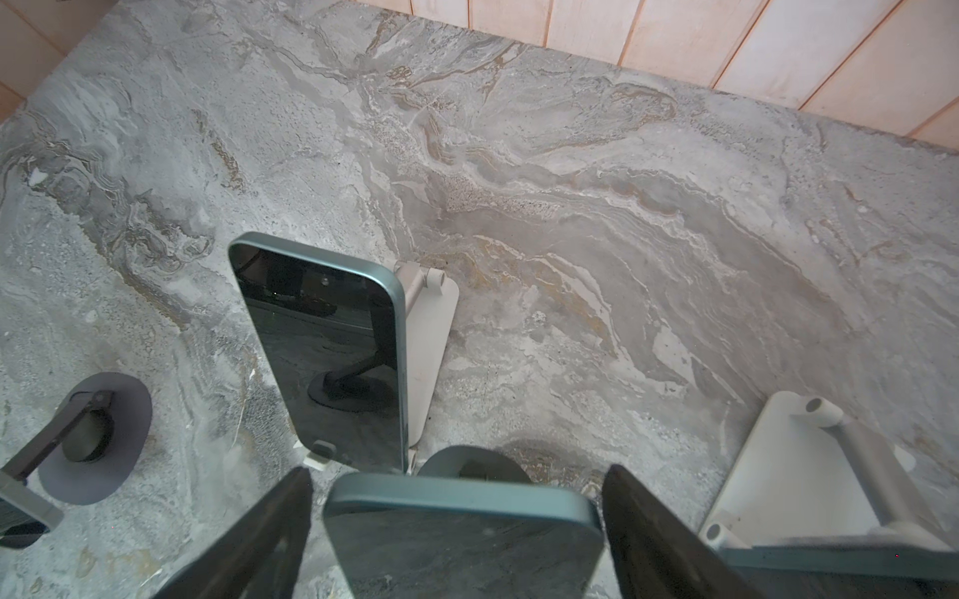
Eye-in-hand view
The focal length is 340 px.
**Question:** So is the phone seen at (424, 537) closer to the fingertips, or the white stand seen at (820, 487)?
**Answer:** My pick is the phone.

